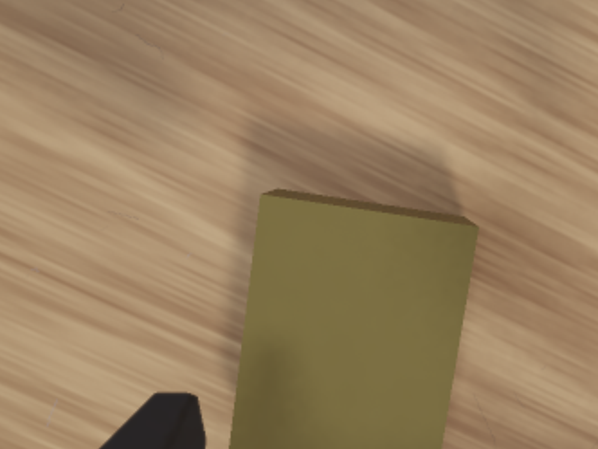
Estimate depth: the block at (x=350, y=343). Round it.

16 cm

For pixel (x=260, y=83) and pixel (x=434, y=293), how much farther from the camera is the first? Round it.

3 cm

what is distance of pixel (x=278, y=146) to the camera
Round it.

19 cm

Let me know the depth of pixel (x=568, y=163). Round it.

18 cm

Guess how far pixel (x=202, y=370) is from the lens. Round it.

20 cm

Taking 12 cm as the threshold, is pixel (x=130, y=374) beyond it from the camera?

yes

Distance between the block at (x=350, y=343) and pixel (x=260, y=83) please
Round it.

7 cm

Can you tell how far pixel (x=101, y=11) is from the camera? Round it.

19 cm

